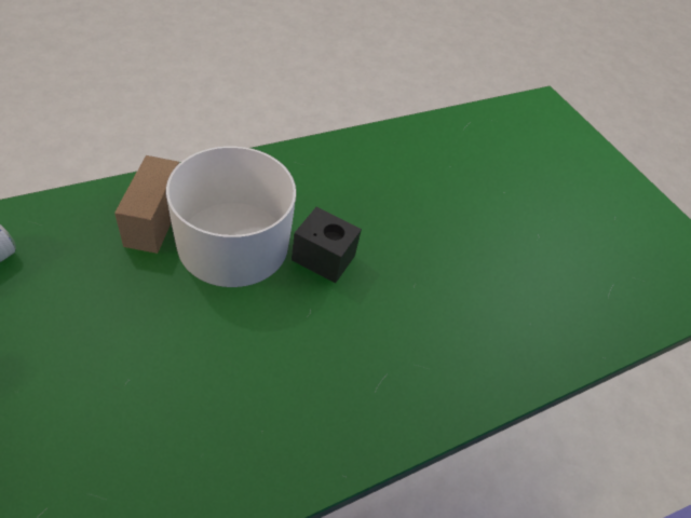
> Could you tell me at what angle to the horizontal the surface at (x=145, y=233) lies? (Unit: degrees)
90
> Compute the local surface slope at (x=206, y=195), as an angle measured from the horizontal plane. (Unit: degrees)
87
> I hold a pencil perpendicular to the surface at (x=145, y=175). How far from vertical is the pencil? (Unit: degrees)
0
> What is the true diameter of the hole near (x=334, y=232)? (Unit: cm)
3
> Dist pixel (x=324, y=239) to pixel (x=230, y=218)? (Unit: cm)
16
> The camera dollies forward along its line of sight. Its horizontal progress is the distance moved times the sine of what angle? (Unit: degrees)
39
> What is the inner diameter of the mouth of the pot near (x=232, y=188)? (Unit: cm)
16
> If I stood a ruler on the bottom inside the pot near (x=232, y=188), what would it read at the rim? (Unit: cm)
10
